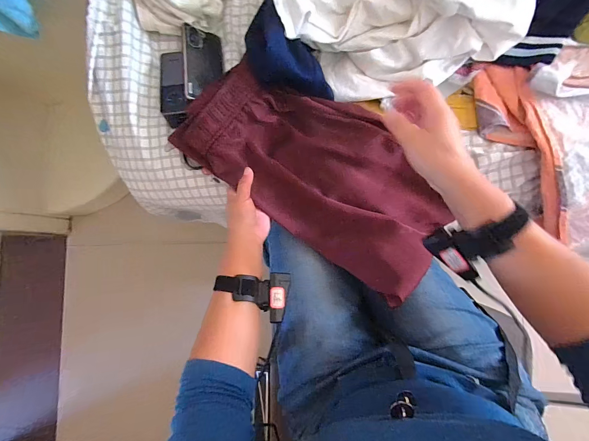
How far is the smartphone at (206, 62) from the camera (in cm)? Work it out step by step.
Edges: (187, 24), (192, 100)
True size parallel to the image plane ≈ 14.0 cm
Apparent size = sqrt((192 - 187)^2 + (100 - 24)^2) = 76 px
Focal length ≈ 300 px
Distance from the camera = focal length * true size / apparent size = 300 * 14.0 / 76 = 55.3 cm
